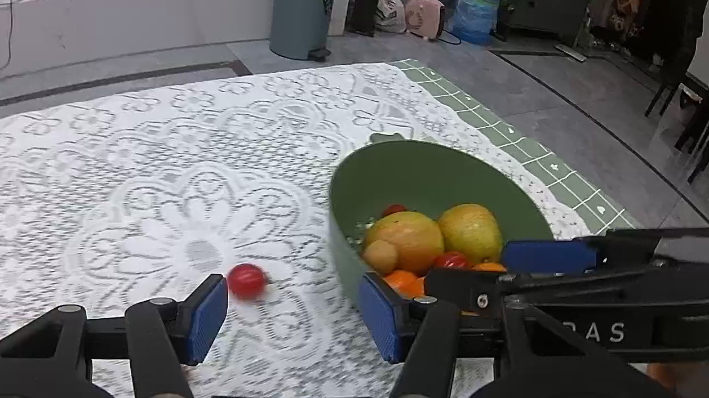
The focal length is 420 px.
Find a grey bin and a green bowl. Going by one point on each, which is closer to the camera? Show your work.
Grey bin: at (302, 10), depth ≈ 161.2 cm
Green bowl: at (413, 167), depth ≈ 39.4 cm
Depths: 39.4 < 161.2
Closer to the camera: green bowl
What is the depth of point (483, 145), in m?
0.563
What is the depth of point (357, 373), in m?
0.285
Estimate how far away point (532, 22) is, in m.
2.535
